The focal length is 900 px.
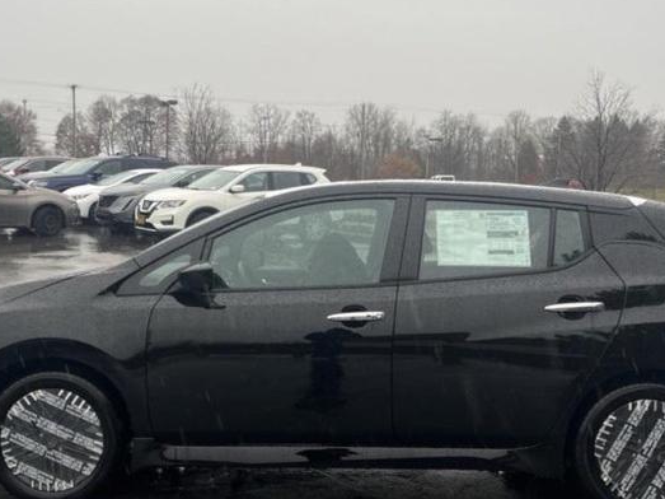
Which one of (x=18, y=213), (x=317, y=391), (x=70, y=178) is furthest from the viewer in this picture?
(x=70, y=178)

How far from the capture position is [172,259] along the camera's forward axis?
4.54 m

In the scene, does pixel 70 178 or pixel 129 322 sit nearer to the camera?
pixel 129 322

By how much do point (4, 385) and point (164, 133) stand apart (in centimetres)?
6225

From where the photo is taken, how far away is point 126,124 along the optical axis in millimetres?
70602

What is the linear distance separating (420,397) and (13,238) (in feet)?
52.3

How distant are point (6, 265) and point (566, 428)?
11.4 m

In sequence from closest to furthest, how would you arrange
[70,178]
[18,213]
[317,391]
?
[317,391]
[18,213]
[70,178]

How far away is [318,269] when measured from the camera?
14.8 ft

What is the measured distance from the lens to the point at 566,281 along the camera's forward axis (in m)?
4.51

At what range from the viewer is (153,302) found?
443 centimetres

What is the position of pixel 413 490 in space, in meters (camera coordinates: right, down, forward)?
(0.44, 1.31, 4.90)

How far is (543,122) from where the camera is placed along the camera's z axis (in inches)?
2791

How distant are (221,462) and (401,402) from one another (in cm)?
93

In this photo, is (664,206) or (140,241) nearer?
(664,206)

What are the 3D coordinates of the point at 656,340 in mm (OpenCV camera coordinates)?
(1573, 442, 4441)

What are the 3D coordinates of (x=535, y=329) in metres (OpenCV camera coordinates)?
(0.98, 0.39, 4.40)

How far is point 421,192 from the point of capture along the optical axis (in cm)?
466

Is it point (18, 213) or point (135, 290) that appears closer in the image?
point (135, 290)

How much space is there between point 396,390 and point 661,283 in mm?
1431

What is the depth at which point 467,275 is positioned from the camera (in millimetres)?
4514

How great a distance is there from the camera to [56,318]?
4380mm

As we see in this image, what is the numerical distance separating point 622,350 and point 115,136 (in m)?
75.6
